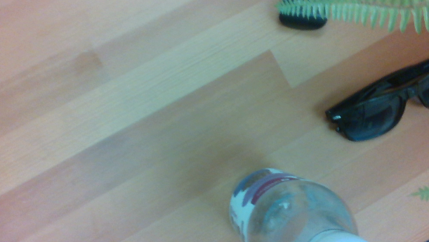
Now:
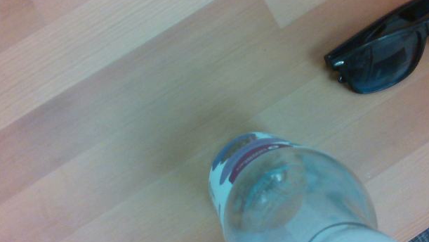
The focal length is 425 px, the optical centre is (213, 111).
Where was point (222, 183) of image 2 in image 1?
[244, 205]
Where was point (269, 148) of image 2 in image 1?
[282, 180]
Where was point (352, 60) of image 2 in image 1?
[348, 114]
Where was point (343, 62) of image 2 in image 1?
[340, 116]
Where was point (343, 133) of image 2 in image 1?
[339, 174]
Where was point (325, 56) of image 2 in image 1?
[326, 111]
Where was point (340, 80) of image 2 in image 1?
[337, 130]
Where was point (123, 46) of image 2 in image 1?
[166, 95]
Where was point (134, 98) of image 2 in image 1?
[172, 136]
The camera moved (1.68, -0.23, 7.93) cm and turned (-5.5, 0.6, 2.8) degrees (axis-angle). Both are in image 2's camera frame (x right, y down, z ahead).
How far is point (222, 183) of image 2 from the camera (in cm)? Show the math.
In image 1: (244, 205)
Lens distortion: small
Corrected for the turn = (244, 205) rotated by (5.5, -0.6, -2.8) degrees = (243, 161)
Shift in y = 161 - 183 = -22 px
Pixels from centre = 161 - 111 = 50 px
Depth = (focal length * move down - pixels from centre * move ahead) / shift = (425 * (-0.23) - 50 * 7.93) / (-22) = (-97.75 - 396.5) / (-22) = -494.25 / (-22) = 22.5 cm
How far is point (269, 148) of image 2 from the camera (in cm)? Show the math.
In image 1: (282, 180)
Lens distortion: small
Corrected for the turn = (282, 180) rotated by (5.5, -0.6, -2.8) degrees = (279, 135)
Shift in y = 135 - 148 = -13 px
Pixels from centre = 135 - 111 = 24 px
Depth = (focal length * move down - pixels from centre * move ahead) / shift = (425 * (-0.23) - 24 * 7.93) / (-13) = (-97.75 - 190.32) / (-13) = -288.07 / (-13) = 22.2 cm
